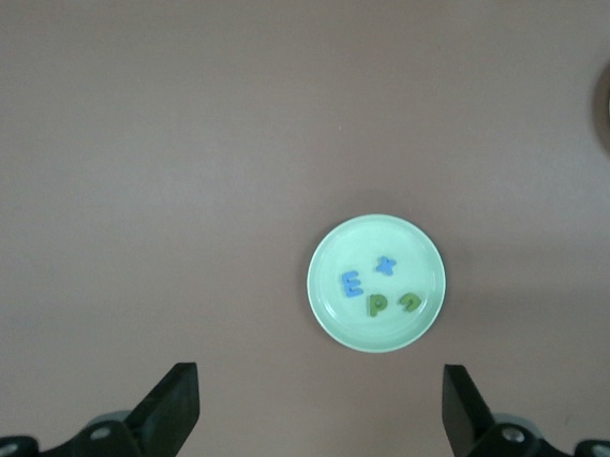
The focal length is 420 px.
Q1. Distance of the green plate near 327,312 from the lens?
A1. 61.8 cm

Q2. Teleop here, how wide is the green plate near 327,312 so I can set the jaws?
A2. 20.1 cm

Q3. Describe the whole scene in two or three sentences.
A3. A round, pale green plate sits on a plain greyish-brown surface, holding four small pieces, two blue and two green, some shaped like letters. Two black gripper fingers reach in from the bottom corners. Part of a dark object shows at the right edge.

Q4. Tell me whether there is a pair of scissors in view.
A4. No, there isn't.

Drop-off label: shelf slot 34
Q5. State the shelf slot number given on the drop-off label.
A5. The label gives shelf slot 34.

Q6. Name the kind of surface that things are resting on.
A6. A plain greyish-brown surface.

